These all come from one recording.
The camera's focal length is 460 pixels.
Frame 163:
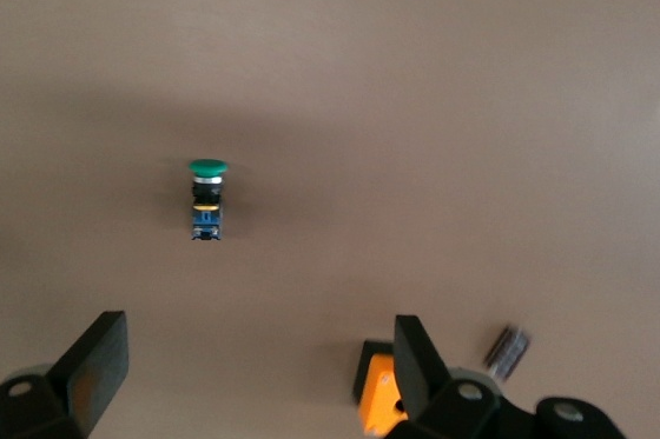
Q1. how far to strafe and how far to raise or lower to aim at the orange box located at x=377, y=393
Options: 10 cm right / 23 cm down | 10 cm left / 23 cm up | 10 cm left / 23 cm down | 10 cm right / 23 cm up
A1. 10 cm right / 23 cm down

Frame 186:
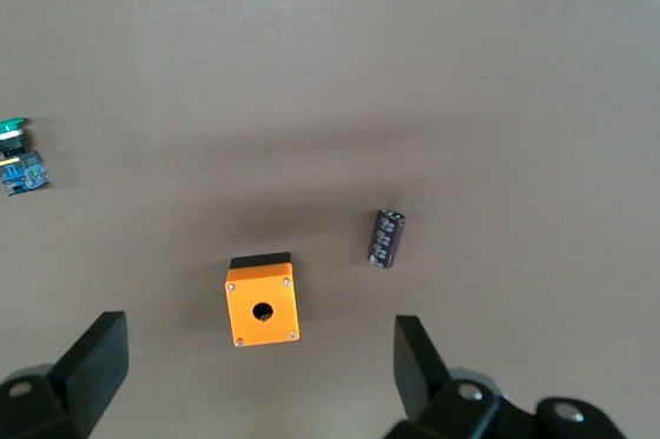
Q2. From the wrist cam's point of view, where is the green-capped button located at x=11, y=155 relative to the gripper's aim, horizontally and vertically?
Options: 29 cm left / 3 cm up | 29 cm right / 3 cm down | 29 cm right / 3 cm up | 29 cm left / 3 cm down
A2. 29 cm left / 3 cm up

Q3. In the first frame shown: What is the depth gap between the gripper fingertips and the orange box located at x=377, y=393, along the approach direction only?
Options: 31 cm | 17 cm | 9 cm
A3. 31 cm

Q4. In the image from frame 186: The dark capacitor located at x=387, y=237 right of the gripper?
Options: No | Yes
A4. Yes

